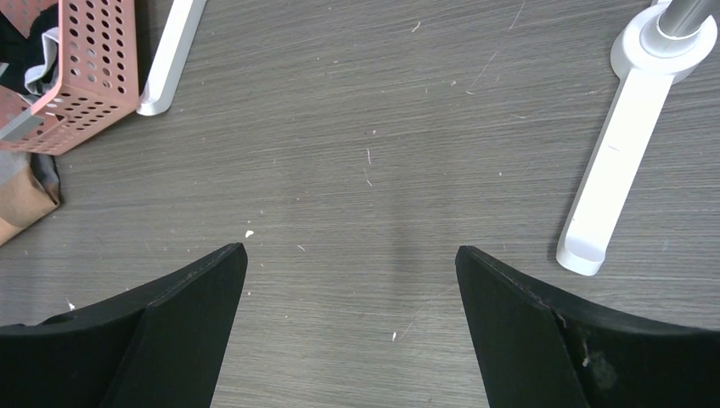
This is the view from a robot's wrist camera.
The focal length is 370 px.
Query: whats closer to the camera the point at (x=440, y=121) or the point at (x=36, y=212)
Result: point at (x=440, y=121)
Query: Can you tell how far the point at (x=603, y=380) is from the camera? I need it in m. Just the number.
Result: 0.063
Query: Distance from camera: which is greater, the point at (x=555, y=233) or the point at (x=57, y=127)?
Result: point at (x=57, y=127)
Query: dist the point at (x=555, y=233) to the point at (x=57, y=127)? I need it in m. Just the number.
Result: 0.540
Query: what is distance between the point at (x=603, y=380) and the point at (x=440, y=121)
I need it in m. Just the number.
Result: 0.304
